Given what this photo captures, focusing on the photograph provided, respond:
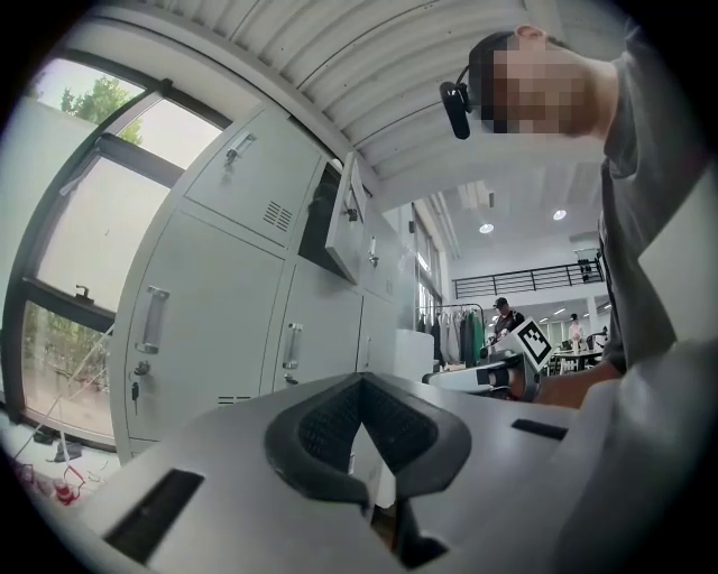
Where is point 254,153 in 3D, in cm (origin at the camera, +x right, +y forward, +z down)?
(-27.1, 33.3, -35.7)

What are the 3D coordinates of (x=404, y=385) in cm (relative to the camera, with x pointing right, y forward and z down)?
(2.8, 9.2, 5.9)

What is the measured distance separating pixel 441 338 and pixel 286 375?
2.162m

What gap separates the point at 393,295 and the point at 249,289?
0.657m

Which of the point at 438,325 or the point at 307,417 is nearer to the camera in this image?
the point at 307,417

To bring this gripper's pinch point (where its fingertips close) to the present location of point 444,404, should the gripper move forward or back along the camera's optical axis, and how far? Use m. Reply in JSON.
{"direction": "back", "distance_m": 0.047}

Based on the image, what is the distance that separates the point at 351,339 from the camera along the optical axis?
554mm

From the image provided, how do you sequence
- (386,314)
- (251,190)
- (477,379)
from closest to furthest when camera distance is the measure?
1. (477,379)
2. (251,190)
3. (386,314)

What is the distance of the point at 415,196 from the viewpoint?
1571mm

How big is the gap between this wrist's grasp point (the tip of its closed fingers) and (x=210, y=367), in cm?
32.0

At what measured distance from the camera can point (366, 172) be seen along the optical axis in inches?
60.32

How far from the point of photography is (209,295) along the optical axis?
10.06 inches

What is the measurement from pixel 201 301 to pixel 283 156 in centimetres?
45.1

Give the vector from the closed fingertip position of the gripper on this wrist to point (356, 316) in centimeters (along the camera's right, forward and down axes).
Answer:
(-1.2, 47.8, 4.8)

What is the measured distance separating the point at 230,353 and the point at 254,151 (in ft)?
1.616

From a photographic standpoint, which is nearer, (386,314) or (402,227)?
(386,314)

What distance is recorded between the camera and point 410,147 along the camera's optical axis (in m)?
1.307

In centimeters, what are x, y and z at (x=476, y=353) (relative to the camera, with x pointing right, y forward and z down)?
(145.2, 174.3, 80.5)

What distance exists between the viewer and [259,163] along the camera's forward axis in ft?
1.137

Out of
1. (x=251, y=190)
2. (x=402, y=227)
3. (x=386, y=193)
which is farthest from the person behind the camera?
(x=402, y=227)

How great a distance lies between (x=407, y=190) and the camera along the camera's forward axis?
157.8 centimetres

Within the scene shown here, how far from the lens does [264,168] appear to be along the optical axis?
0.358 meters

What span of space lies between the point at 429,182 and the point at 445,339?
188.1 cm

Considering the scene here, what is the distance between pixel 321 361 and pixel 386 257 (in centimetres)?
58.6

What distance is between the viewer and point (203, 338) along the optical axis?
0.237 metres

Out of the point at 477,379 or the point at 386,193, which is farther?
the point at 386,193

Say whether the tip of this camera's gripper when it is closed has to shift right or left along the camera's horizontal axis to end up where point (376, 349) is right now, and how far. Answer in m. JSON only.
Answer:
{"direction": "right", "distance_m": 0.069}
